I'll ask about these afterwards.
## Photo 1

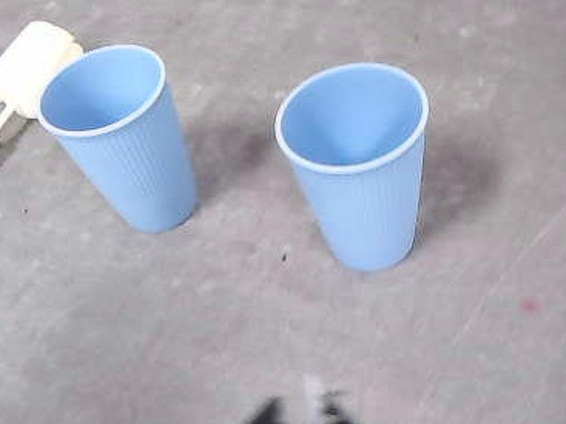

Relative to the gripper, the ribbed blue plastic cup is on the left.
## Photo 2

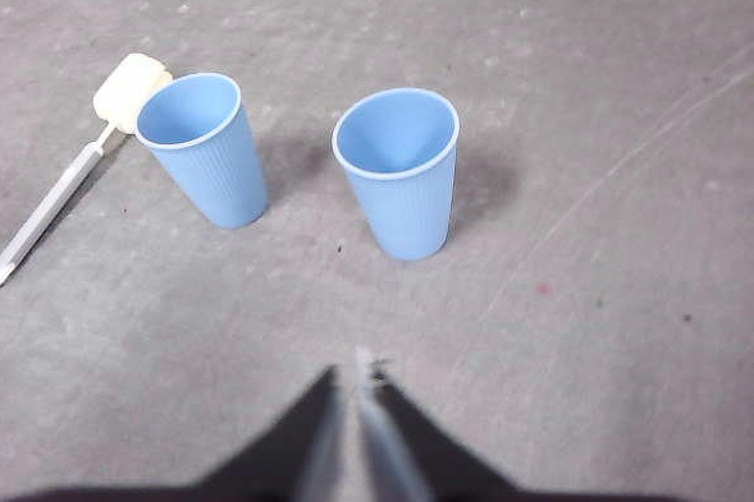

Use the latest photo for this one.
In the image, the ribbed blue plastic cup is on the left.
